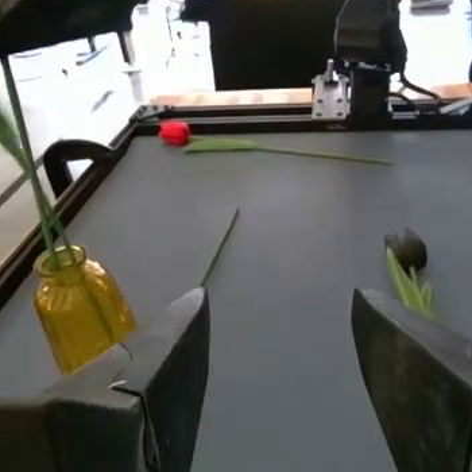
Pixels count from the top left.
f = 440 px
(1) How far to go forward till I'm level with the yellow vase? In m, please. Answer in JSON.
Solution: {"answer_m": 0.160}
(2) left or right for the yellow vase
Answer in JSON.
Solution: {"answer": "left"}
